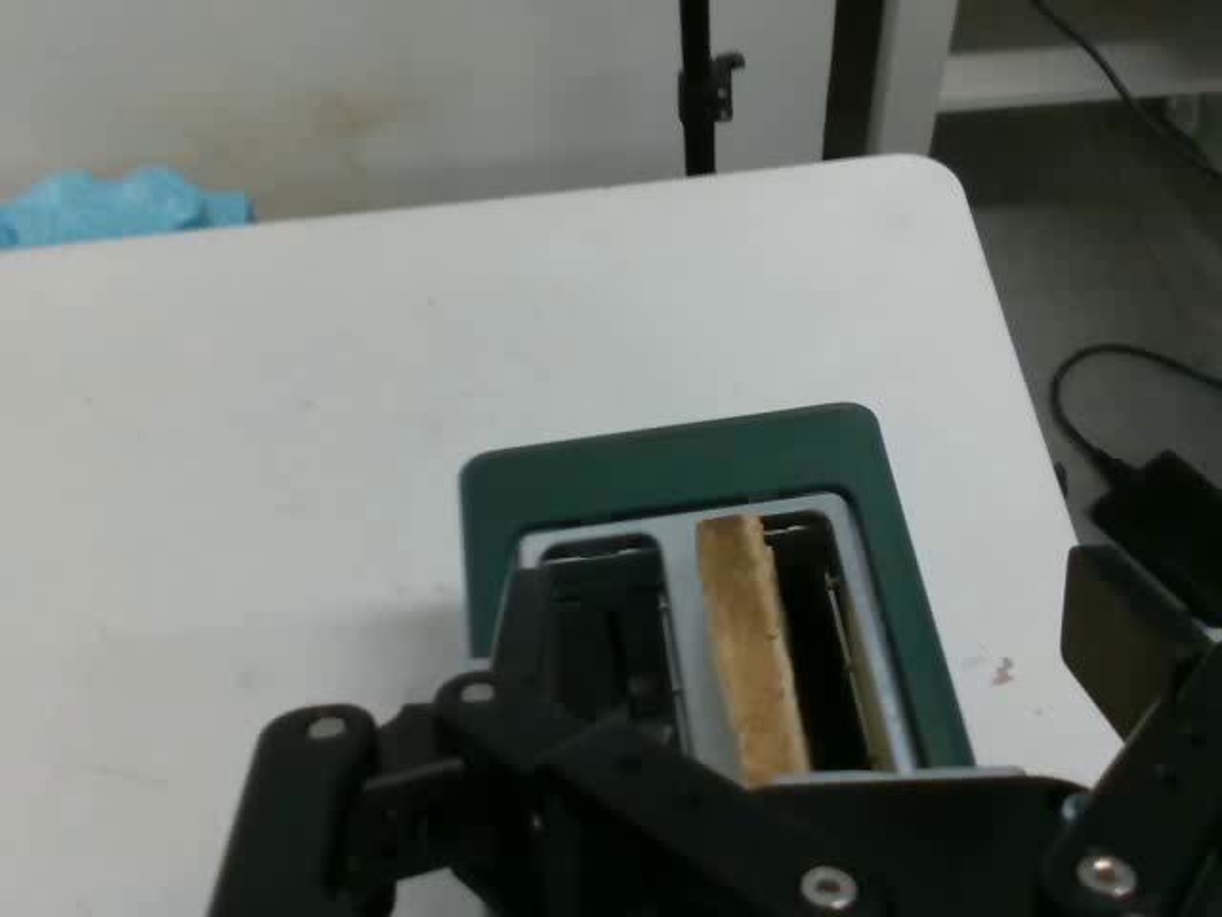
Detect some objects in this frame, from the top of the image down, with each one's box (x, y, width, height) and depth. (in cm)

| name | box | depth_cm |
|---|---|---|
| black metal stand | [678, 0, 67, 176] | 76.5 |
| blue cloth | [0, 166, 254, 84] | 74.3 |
| black power adapter | [1090, 451, 132, 174] | 108.8 |

